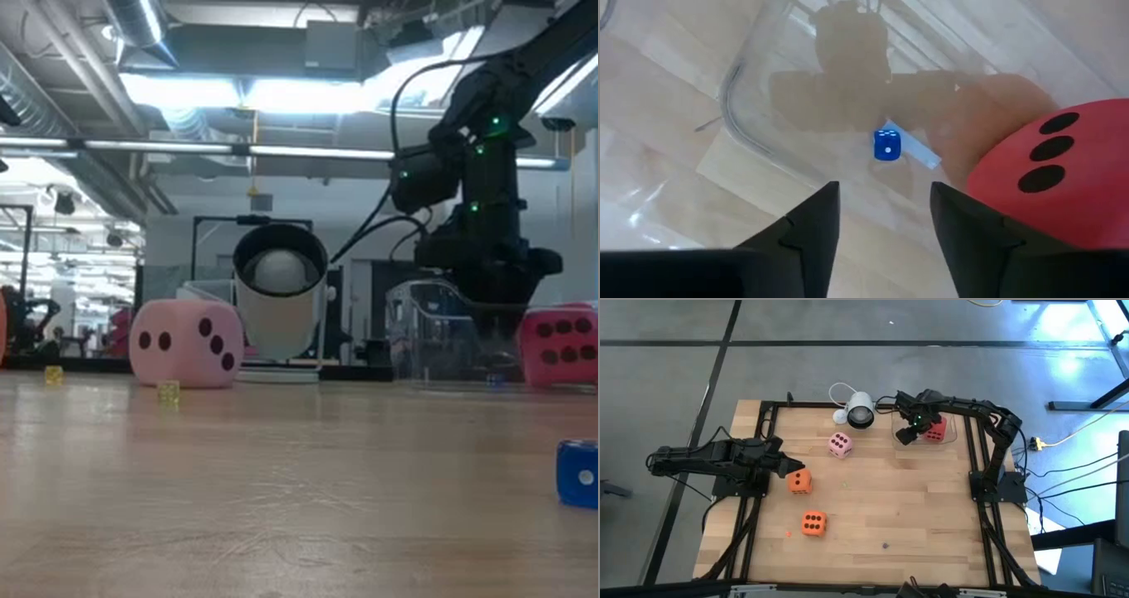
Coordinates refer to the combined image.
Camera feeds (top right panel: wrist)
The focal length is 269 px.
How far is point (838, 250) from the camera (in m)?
0.19
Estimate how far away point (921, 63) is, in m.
0.14
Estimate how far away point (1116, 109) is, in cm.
11.0
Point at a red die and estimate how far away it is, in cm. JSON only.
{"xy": [1051, 179], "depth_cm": 10.0}
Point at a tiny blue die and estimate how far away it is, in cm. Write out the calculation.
Location: (887, 145)
Edges: (887, 130), (887, 161)
Size in pixels = 161 - 130 = 31 px
Real size ~ 1.8 cm
Distance = focal length * real size / size in pixels = 269 * 1.8 / 31 = 15.6 cm
